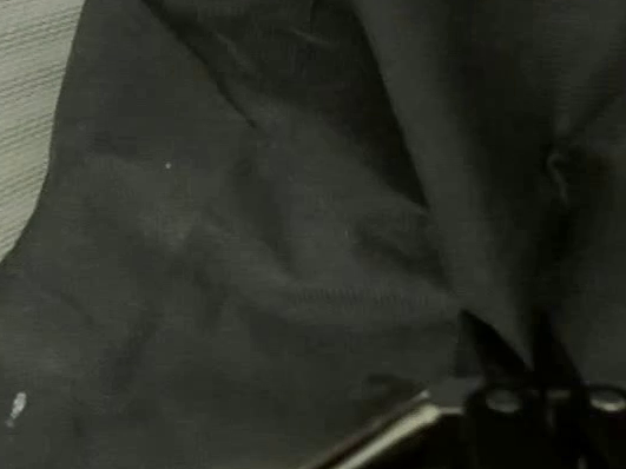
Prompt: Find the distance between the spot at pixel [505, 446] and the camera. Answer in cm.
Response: It's roughly 10.9 centimetres from the lens.

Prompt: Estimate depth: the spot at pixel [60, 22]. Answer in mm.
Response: Its depth is about 339 millimetres.

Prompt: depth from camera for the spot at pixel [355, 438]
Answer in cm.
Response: The spot at pixel [355, 438] sits about 11.4 centimetres away.

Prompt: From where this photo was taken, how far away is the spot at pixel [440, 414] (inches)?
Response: The spot at pixel [440, 414] sits about 4.9 inches away.

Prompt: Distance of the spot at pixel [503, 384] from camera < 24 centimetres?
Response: yes

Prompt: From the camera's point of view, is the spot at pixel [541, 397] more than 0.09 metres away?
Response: yes

